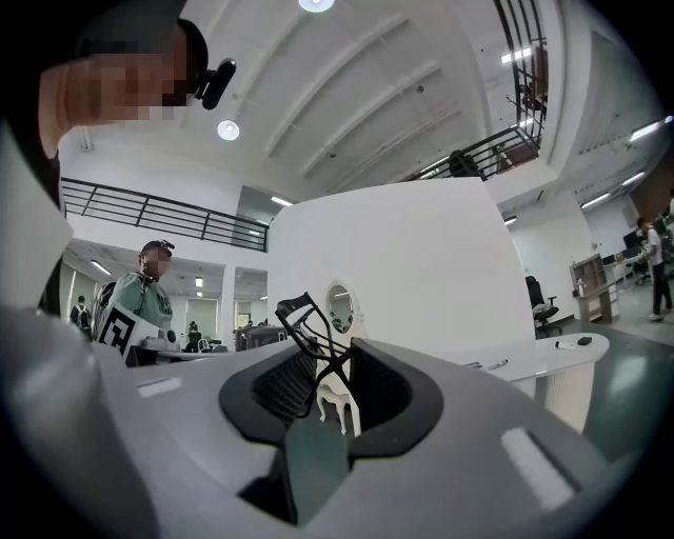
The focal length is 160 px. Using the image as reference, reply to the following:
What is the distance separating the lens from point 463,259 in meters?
0.99

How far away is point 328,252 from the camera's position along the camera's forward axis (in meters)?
2.09

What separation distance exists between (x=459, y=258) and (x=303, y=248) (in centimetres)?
211.6

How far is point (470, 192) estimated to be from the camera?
977 mm

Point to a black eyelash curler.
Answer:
(296, 305)

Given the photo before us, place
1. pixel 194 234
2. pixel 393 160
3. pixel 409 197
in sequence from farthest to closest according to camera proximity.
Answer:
pixel 393 160 > pixel 194 234 > pixel 409 197

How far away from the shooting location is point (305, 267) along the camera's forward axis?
240.6 centimetres

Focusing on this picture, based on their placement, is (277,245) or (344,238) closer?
(344,238)

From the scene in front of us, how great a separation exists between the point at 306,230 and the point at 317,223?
0.913 ft

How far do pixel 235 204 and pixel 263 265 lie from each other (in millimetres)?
1874

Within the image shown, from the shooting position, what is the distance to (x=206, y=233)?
114.64 inches

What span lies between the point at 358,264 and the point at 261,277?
3230 mm

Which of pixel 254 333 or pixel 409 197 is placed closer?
pixel 409 197

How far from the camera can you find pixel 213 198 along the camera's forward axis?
3239mm

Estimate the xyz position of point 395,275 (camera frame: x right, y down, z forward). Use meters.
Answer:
(0.531, 0.092, 1.385)

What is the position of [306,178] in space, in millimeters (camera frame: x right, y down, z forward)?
(-1120, -3281, 5526)

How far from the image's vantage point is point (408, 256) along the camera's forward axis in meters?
1.32

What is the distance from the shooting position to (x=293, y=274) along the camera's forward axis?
2.67 metres
